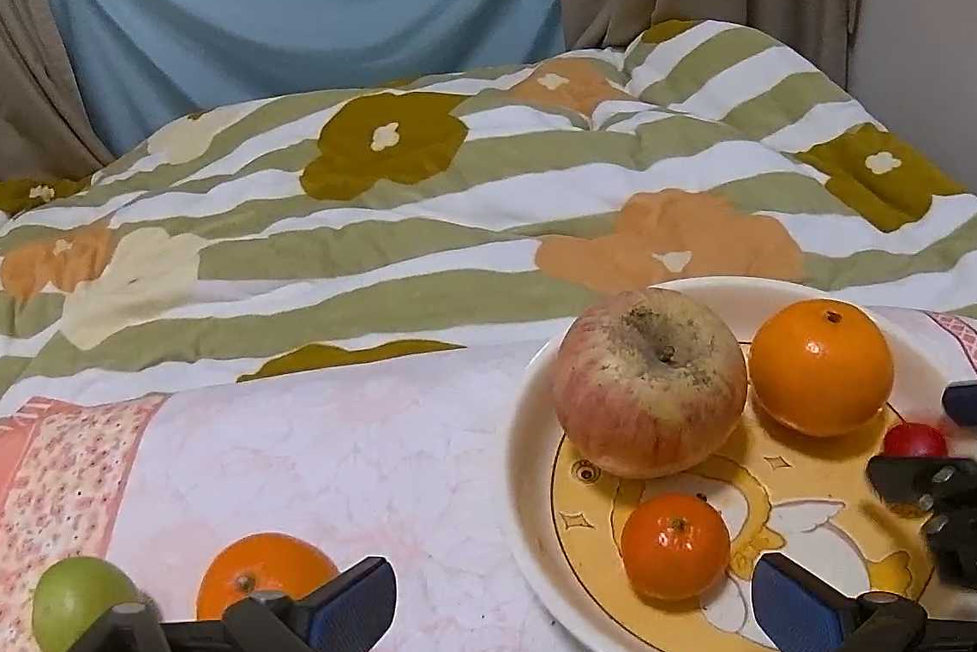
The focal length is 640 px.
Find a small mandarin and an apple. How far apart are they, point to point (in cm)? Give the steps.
Small mandarin: at (674, 546), depth ≈ 20.3 cm
Apple: at (650, 384), depth ≈ 21.0 cm
Gap across the image ≈ 5.3 cm
Depth gap = 21.0 - 20.3 = 0.7 cm
Distance = √(gap across the image² + depth gap²) = √(5.3² + 0.7²) = 5.3 cm
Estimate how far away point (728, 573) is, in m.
0.225
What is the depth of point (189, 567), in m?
0.243
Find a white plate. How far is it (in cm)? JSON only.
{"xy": [533, 554], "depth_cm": 20.7}
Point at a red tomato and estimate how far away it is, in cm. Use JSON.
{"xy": [914, 440], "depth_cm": 22.7}
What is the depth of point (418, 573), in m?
0.239
